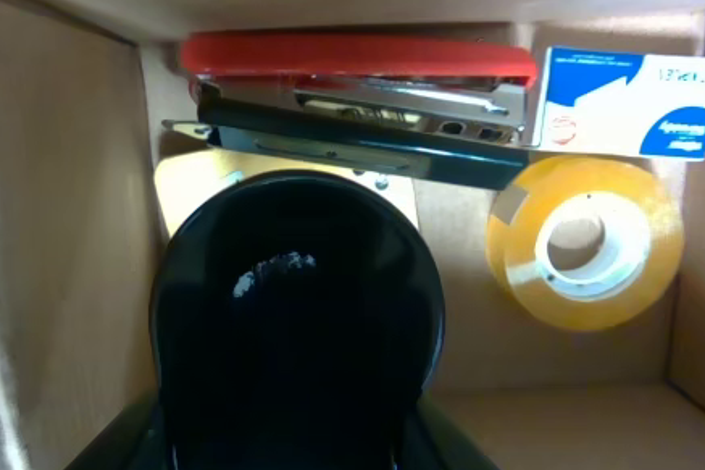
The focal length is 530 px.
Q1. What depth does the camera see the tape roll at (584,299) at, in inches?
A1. 6.7

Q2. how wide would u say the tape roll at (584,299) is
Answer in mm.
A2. 61

